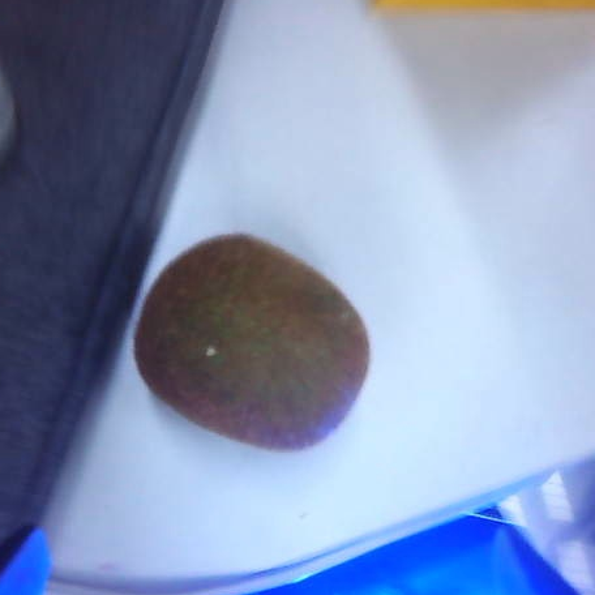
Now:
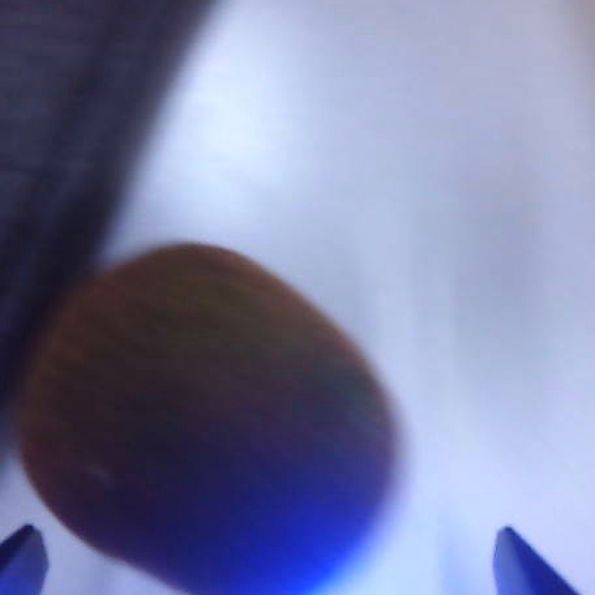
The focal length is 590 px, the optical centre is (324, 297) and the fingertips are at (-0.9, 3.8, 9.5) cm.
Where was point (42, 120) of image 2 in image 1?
[120, 178]
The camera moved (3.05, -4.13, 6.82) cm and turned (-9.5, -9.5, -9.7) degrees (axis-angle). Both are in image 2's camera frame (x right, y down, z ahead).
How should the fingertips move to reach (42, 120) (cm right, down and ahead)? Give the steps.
In image 1: (120, 178)
Lens distortion: small
Without the rotation = (120, 178) rotated by (9.5, 9.5, 9.7) degrees = (248, 53)
Disparity in x = 248 - 42 = 206 px
Pixels from centre = 248 - 324 = -76 px
Depth = (focal length · move right - pixels from centre · move ahead) / disparity = (590 · 3.05 - (-76) · 6.82) / 206 = (1799.5 - (-518.32)) / 206 = 2317.82 / 206 = 11.3 cm
Right of the camera = (x - centre x) · depth / focal length = (42 - 324) · 11.3 / 590 = -5.4 cm
Down from the camera = (y - centre y) · depth / focal length = (120 - 297) · 11.3 / 590 = -3.4 cm
From the fingertips = (right, down, depth) - fingertips = (-5.4, -3.4, 11.3) - (-0.9, 3.8, 9.5) = (-4.5, -7.2, 1.8) cm
Between the fingers? no
